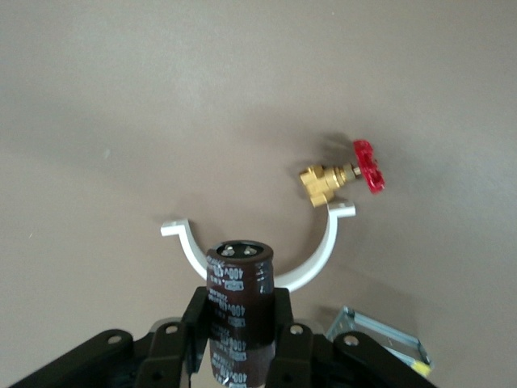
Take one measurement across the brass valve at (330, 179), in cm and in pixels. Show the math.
Physical size ≈ 6.8 cm
Edge pixels: (305, 188), (376, 163)
Size in pixels = √((376 − 305)² + (188 − 163)²) = 75 px
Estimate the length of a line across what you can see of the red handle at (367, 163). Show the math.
Physical size ≈ 4.9 cm
Edge pixels: (359, 140), (378, 192)
Size in pixels = √((378 − 359)² + (192 − 140)²) = 55 px
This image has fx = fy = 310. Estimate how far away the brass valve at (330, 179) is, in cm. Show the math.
Distance = focal length × physical size ÷ size in pixels = 310 × 6.8 ÷ 75 = 28.1 cm
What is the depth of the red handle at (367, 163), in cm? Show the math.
Distance = focal length × physical size ÷ size in pixels = 310 × 4.9 ÷ 55 = 27.6 cm
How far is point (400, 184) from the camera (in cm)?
31.6
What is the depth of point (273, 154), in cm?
31.6
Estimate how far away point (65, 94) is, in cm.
31.3
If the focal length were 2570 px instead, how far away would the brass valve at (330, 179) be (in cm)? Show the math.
Distance = focal length × physical size ÷ size in pixels = 2570 × 6.8 ÷ 75 = 233.0 cm
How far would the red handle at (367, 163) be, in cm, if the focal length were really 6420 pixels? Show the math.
Distance = focal length × physical size ÷ size in pixels = 6420 × 4.9 ÷ 55 = 572.0 cm
